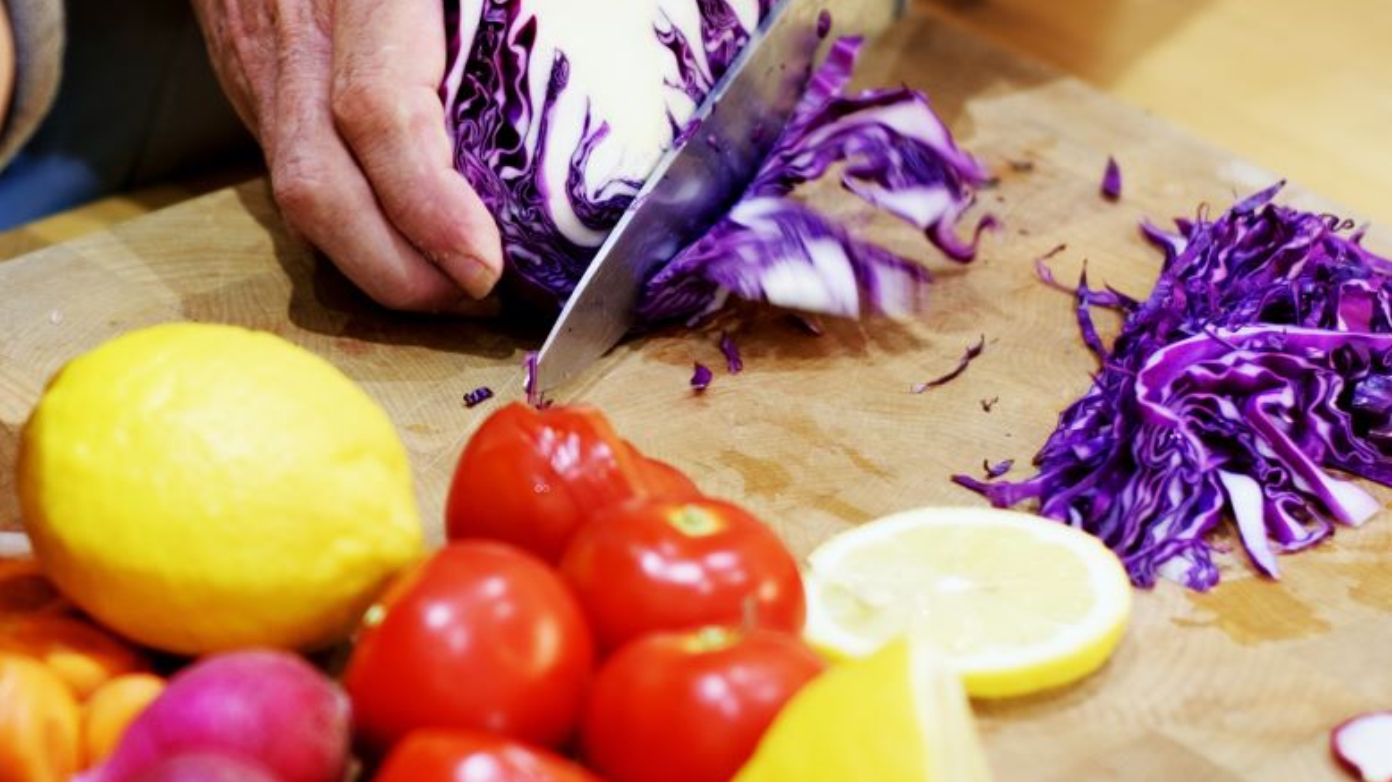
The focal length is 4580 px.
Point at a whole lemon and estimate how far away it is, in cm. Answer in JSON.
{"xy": [215, 489], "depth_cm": 94.5}
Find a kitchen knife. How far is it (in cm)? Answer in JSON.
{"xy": [752, 88], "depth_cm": 117.8}
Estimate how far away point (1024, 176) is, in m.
1.227
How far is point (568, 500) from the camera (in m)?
0.977
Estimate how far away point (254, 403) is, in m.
0.960
